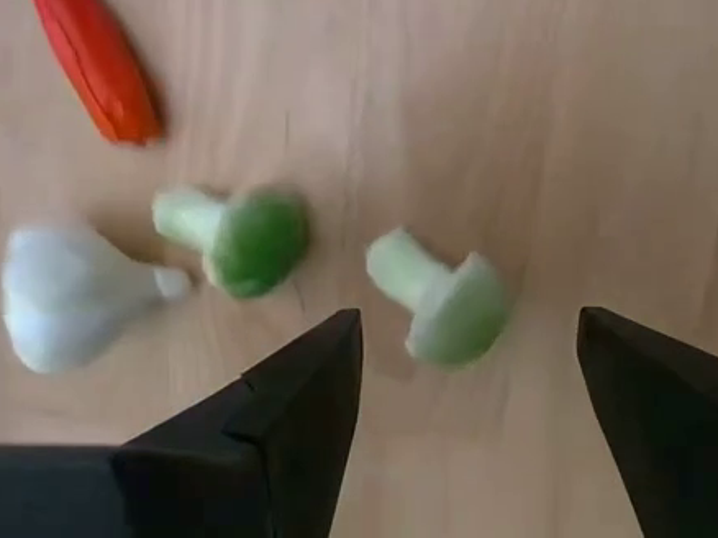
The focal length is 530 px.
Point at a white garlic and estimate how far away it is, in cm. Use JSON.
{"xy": [71, 291], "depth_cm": 11.5}
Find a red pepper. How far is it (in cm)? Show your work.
Pixel: (89, 46)
Opposite edges: (58, 61), (122, 24)
Span in the image = √((122 − 58)² + (61 − 24)²) = 74 px
Physical span ≈ 1.7 cm
Depth = focal length × physical span / span in the image = 530 × 1.7 / 74 = 12.2 cm
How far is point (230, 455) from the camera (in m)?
0.05
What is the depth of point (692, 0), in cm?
12.1
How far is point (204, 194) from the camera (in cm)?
13.3
